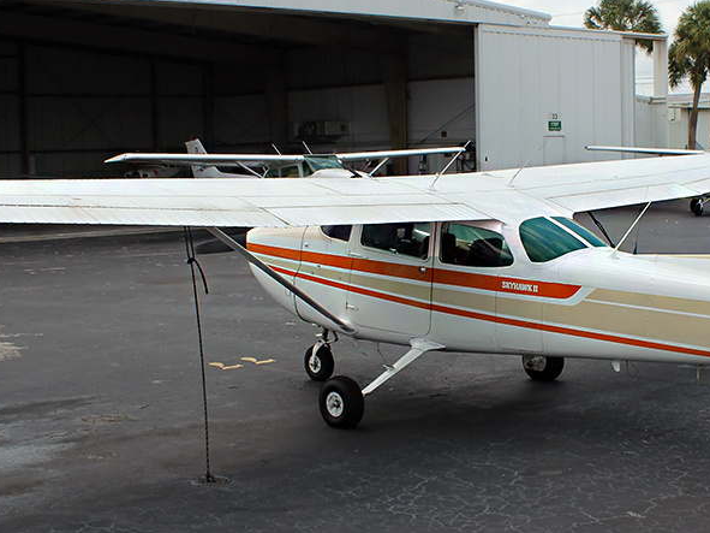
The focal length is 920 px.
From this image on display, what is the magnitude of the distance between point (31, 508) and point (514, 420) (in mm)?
4125

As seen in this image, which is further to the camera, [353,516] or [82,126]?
[82,126]

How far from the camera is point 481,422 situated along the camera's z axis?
8.55 meters

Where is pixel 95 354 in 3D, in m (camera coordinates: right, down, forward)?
(-3.19, 1.08, 11.94)

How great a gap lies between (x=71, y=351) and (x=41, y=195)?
549 cm

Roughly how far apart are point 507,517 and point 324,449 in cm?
215

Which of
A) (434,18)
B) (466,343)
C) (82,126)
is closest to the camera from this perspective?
(466,343)

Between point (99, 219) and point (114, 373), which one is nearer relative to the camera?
point (99, 219)

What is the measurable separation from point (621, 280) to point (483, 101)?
2651 centimetres

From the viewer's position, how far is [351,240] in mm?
9038

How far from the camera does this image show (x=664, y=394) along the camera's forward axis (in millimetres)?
9347

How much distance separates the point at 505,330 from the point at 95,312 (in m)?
8.73

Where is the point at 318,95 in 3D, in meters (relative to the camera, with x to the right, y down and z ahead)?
(-1.75, -8.53, 46.24)

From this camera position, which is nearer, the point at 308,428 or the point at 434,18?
the point at 308,428

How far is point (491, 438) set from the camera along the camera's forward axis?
26.5ft

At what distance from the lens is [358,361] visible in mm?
11024

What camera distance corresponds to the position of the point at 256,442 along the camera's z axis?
824 cm

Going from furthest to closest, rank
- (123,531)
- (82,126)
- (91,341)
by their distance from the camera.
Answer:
(82,126), (91,341), (123,531)

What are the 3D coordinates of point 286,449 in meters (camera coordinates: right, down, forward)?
(-0.56, 1.55, 8.01)

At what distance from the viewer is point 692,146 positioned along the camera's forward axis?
49.8m

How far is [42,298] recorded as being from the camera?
16385 millimetres

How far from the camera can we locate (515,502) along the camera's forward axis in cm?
654

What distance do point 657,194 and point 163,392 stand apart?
564 cm
